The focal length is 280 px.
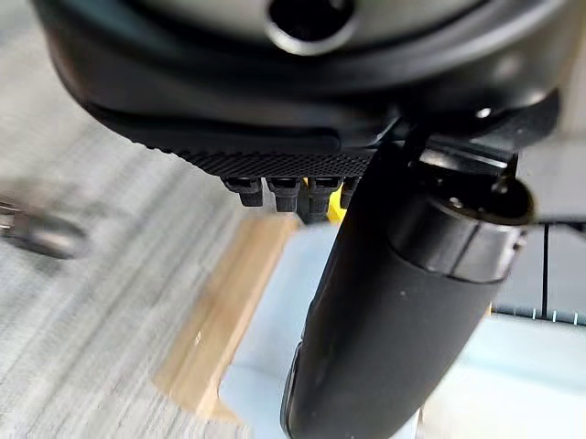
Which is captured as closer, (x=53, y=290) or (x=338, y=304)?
(x=338, y=304)

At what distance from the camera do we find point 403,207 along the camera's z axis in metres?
0.061

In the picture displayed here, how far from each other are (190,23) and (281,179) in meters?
0.065

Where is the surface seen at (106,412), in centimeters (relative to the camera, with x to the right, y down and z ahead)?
(-42.4, 38.5, 58.6)

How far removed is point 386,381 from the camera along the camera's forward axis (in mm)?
82

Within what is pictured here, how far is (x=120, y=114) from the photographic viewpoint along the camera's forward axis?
58mm

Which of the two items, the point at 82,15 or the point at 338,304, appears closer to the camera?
the point at 82,15

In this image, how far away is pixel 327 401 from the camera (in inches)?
3.46

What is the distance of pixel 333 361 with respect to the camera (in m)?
0.086

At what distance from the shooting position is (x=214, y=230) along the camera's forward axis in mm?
783

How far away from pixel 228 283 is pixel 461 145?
0.663 meters

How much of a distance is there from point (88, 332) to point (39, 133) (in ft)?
1.247

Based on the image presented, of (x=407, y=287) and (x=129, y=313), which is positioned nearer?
(x=407, y=287)

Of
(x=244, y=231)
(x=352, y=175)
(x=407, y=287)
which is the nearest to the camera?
(x=407, y=287)

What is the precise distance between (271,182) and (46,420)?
704 mm

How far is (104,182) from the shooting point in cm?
56.1

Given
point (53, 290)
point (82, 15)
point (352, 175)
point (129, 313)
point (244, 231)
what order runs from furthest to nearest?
1. point (244, 231)
2. point (129, 313)
3. point (53, 290)
4. point (352, 175)
5. point (82, 15)

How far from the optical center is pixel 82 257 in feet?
1.767

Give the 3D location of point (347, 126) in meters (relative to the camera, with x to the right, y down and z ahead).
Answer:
(0.009, -0.023, 0.061)

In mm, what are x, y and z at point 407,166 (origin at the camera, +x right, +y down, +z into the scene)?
(23, -15, 63)

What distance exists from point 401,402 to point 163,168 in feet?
2.322

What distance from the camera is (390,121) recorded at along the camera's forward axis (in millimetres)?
61

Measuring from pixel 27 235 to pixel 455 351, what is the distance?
2.111 ft
